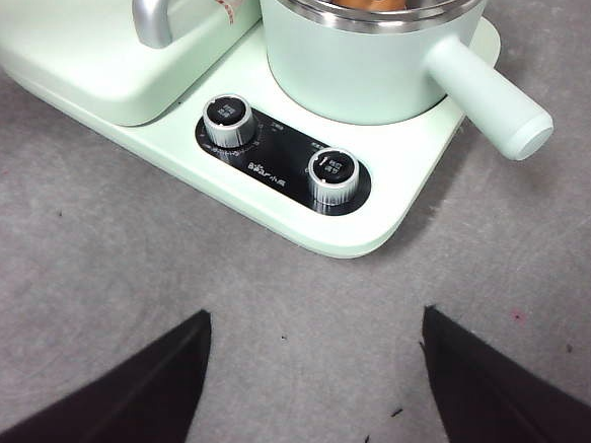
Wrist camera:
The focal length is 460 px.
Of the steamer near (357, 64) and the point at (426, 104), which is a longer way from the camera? The point at (426, 104) is deeper.
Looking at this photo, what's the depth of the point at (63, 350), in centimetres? The point at (63, 350) sits about 31.5 centimetres away.
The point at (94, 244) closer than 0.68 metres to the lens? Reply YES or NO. YES.
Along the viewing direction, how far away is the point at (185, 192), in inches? Somewhere near 14.7 inches.
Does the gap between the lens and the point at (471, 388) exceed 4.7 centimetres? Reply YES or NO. YES.
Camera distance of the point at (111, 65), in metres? Depth: 0.320 metres.
